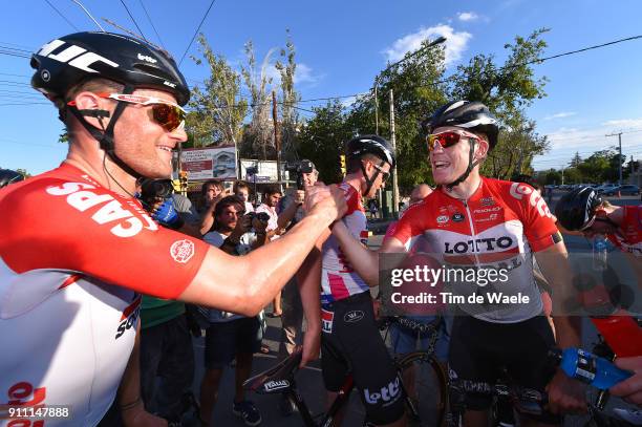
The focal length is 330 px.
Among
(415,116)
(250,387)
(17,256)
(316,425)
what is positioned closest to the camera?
(17,256)

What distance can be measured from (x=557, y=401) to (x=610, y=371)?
60 centimetres

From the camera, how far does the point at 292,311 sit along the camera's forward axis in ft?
15.5

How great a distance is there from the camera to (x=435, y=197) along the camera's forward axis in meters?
2.62

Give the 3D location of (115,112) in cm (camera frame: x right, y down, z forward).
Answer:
(-89, -44, 143)

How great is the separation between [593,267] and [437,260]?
3.21ft

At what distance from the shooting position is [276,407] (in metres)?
3.88

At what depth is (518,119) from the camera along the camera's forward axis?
90.0 feet

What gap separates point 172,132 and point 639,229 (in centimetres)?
397

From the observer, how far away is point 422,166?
2703 centimetres

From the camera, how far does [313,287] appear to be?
2039 millimetres

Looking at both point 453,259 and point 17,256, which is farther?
point 453,259

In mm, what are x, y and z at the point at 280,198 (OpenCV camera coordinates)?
(-956, -347, 7781)

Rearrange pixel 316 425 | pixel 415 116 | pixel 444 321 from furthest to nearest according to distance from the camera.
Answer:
pixel 415 116 → pixel 444 321 → pixel 316 425

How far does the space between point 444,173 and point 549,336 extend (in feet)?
4.41

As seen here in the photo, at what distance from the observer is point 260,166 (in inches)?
1262

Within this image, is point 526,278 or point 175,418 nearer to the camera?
point 526,278

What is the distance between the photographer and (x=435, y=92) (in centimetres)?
2583

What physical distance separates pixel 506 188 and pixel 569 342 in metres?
1.08

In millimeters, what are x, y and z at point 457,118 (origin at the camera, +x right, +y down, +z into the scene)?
(1026, -715, 2465)

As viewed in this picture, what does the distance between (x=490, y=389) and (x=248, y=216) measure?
271 cm

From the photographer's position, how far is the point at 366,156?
275 cm

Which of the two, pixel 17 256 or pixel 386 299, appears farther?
pixel 386 299
